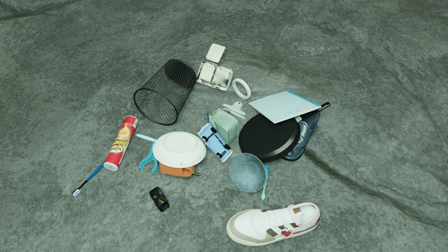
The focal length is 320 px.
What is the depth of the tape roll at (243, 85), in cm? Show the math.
Opposite edges: (234, 79), (248, 98)
Physical span across the view ≈ 9.6 cm
Apparent span = √((248 - 234)² + (98 - 79)²) = 24 px
Depth = focal length · physical span / apparent span = 320 · 9.6 / 24 = 128.0 cm
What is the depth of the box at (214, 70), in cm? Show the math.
Opposite edges: (224, 46), (211, 87)
Physical span across the view ≈ 18.0 cm
Apparent span = √((224 - 211)² + (87 - 46)²) = 43 px
Depth = focal length · physical span / apparent span = 320 · 18.0 / 43 = 134.0 cm
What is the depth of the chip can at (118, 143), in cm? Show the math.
Opposite edges: (132, 116), (108, 170)
Physical span across the view ≈ 21.9 cm
Apparent span = √((132 - 108)² + (170 - 116)²) = 59 px
Depth = focal length · physical span / apparent span = 320 · 21.9 / 59 = 118.8 cm
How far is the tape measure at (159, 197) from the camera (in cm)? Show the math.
Opposite edges: (152, 188), (166, 210)
Physical span across the view ≈ 8.3 cm
Apparent span = √((166 - 152)² + (210 - 188)²) = 26 px
Depth = focal length · physical span / apparent span = 320 · 8.3 / 26 = 102.2 cm
